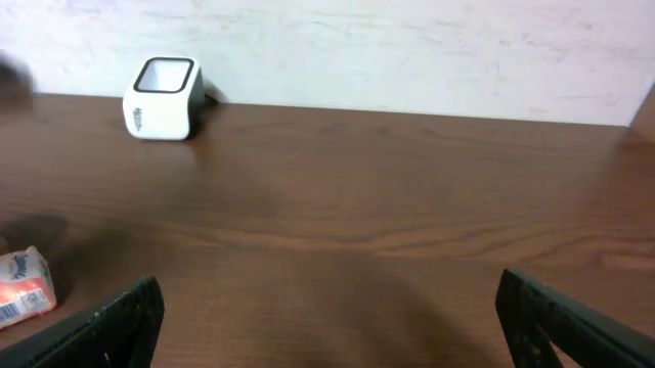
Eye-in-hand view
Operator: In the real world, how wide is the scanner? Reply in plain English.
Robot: I'd estimate 11 cm.
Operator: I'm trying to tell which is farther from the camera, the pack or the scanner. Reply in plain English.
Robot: The scanner is further away.
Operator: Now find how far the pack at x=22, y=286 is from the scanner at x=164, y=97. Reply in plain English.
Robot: Close to 27 cm.
